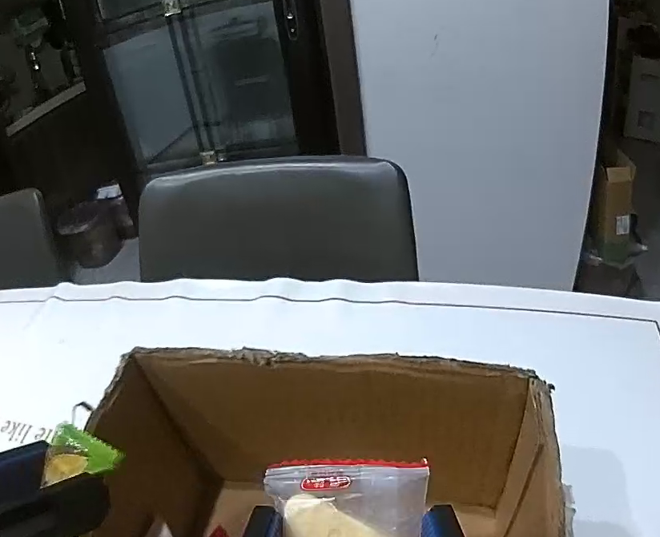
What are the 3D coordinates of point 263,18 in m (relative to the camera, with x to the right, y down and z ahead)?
(-0.180, -0.694, 1.221)

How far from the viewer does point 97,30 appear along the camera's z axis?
1.29 metres

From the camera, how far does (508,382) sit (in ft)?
0.74

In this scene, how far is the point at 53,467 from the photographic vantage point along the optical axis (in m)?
0.14

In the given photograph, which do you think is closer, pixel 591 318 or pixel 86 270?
pixel 591 318

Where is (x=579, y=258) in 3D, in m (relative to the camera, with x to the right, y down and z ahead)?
(0.715, -0.059, 1.309)

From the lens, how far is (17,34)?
2.23 m

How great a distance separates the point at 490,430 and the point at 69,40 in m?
3.47

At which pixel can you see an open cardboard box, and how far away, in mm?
(345, 420), 271 mm

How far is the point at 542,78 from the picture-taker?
3.461 ft

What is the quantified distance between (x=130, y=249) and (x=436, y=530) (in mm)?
2392

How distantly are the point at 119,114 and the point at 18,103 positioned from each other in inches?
58.93

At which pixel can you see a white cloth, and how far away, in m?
(617,364), 0.409 m

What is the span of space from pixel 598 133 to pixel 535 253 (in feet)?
1.33

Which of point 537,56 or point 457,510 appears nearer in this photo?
point 457,510

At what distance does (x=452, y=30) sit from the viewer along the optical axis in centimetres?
104.5

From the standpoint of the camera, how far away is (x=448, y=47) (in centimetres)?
107.4

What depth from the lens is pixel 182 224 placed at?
0.64 metres

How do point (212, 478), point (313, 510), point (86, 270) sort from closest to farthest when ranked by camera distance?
1. point (313, 510)
2. point (212, 478)
3. point (86, 270)
